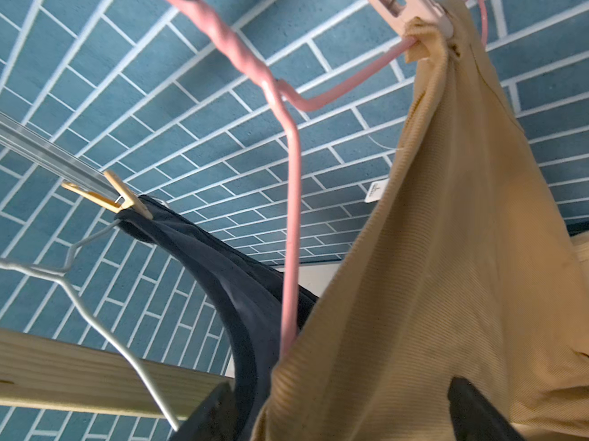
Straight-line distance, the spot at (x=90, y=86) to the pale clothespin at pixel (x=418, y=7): 46.5 cm.
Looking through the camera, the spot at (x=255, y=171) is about 51.1 cm away.
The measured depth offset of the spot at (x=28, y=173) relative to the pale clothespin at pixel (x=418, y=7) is 48.3 cm.
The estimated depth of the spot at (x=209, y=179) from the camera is 57.2 cm.
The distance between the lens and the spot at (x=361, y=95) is 33.3 cm.
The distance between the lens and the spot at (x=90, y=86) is 45.0 cm.
